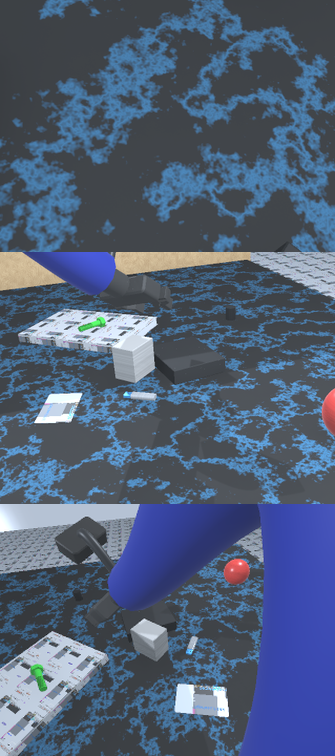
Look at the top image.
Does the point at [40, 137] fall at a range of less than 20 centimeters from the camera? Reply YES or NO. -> NO.
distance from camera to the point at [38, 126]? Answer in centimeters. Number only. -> 23.8
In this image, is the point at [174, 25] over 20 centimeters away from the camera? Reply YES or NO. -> YES.
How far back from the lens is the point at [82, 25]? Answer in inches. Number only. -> 10.7
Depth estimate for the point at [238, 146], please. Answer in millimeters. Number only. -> 250
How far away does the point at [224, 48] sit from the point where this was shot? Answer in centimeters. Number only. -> 27.9
